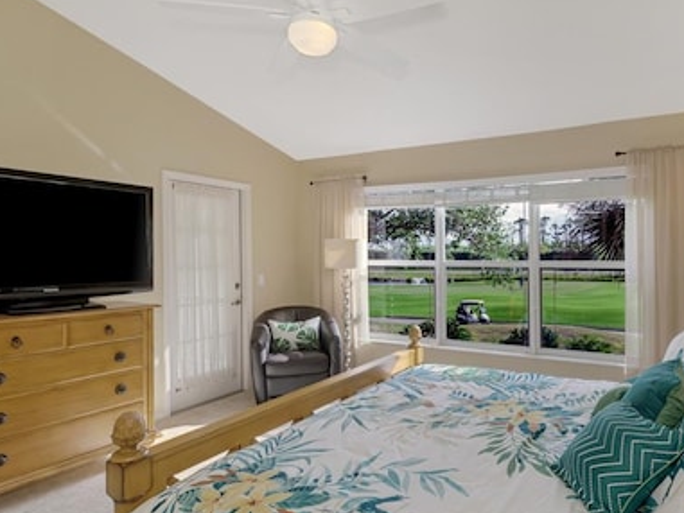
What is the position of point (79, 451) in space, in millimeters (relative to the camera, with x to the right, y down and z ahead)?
(-1522, 1162, 3154)

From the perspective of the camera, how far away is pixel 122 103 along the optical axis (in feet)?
13.0

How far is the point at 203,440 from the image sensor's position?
5.90 ft

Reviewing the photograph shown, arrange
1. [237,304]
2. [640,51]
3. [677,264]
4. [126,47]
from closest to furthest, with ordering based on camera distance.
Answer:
[640,51], [677,264], [126,47], [237,304]

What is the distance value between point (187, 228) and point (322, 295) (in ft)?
5.02

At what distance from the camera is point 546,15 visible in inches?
100.0

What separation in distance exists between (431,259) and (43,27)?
355cm

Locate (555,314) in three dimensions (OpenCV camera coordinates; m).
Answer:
(1.98, 0.54, 4.06)

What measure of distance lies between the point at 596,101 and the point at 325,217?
2.91 metres

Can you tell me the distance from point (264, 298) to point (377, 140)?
2.00 m

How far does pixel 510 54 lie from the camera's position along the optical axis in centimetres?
298

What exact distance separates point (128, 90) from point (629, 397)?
4.04 metres

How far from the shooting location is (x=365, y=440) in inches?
70.4

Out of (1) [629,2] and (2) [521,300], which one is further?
(2) [521,300]

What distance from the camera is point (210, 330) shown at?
4682 millimetres

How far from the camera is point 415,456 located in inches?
64.2

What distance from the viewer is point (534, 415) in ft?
6.20

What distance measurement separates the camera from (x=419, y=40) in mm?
3051

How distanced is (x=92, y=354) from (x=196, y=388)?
4.91 feet

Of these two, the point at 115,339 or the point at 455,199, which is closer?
the point at 115,339

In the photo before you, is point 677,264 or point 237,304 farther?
point 237,304

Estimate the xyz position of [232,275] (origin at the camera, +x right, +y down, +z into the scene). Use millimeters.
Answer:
(-1018, 178, 4853)

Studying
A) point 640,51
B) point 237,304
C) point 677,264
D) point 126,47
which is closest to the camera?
point 640,51
